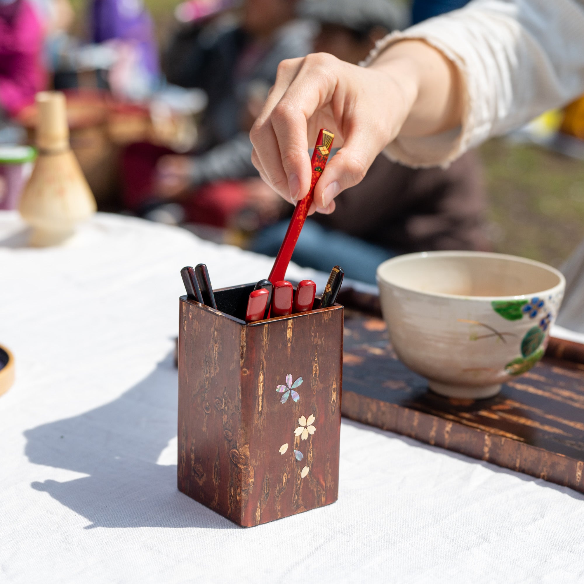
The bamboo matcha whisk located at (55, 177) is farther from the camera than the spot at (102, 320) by 14.5 centimetres.
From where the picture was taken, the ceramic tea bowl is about 59.4 centimetres away.
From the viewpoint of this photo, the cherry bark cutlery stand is 51.1 centimetres away.
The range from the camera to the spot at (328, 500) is 54.4 centimetres.
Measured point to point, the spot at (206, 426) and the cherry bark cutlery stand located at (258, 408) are 3.5 centimetres apart.
